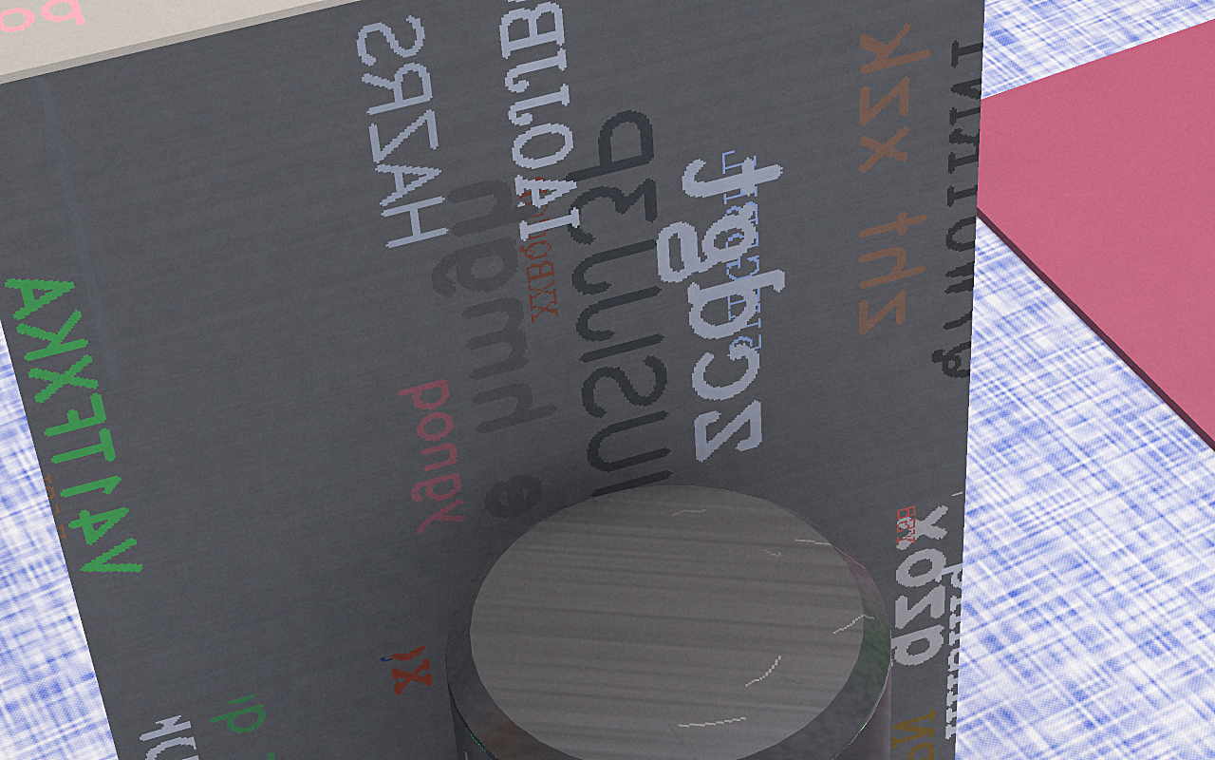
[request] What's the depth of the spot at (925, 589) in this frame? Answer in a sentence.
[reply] Measured from the camera, the spot at (925, 589) is 476 mm away.
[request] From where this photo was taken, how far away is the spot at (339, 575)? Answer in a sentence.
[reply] Judging by eye, the spot at (339, 575) is 427 mm from the camera.
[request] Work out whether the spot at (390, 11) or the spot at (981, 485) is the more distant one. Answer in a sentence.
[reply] Comparing how far the spot at (390, 11) and the spot at (981, 485) are from the camera, the farther is the spot at (981, 485).
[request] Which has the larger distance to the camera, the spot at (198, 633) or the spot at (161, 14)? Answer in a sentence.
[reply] Of the pair the spot at (198, 633) and the spot at (161, 14), the one farther out is the spot at (198, 633).
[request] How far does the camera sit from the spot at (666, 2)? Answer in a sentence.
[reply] Along the camera's viewing axis, the spot at (666, 2) is 379 mm out.
